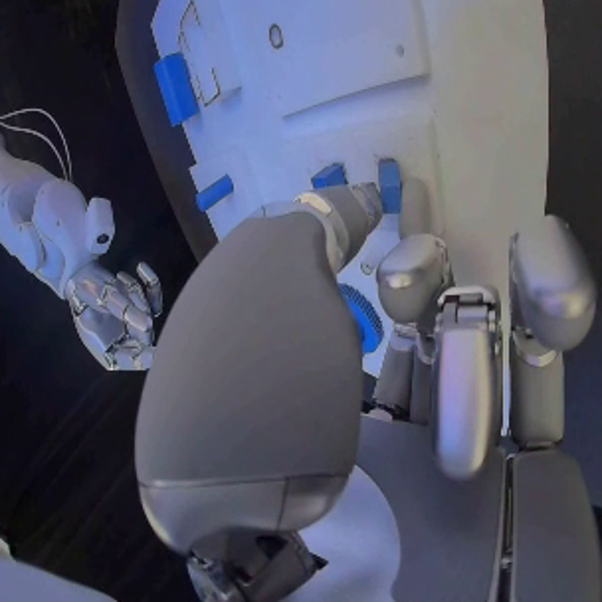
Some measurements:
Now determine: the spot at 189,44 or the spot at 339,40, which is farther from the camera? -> the spot at 189,44
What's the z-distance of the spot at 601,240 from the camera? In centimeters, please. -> approx. 7.0 centimetres
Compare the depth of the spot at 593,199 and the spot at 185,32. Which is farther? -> the spot at 185,32
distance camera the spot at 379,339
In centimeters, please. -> approx. 22.5 centimetres
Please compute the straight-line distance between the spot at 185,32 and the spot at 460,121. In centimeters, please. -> approx. 22.6 centimetres
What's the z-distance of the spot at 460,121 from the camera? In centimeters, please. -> approx. 9.4 centimetres
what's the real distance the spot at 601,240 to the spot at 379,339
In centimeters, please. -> approx. 17.5 centimetres
